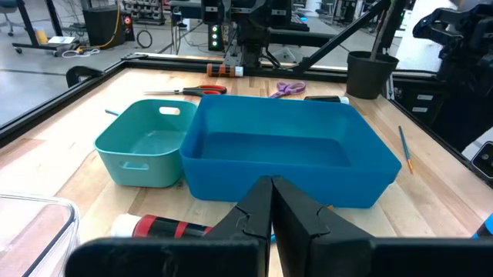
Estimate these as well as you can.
Q1. Suppose a grasp at the current spot misses the white cap at 125,221. Seen from the camera, which side of the empty grasp is the white cap at 125,221 on, left or right?
A1. Left

Q2. Pulling the small teal basket at 137,145 toward the side edge of the photo it's closest to: right or left?
A2. Left

Q3. Suppose you stand behind the camera facing the same way. Which shoulder, right or left, is the small teal basket at 137,145 farther from?
A3. Right

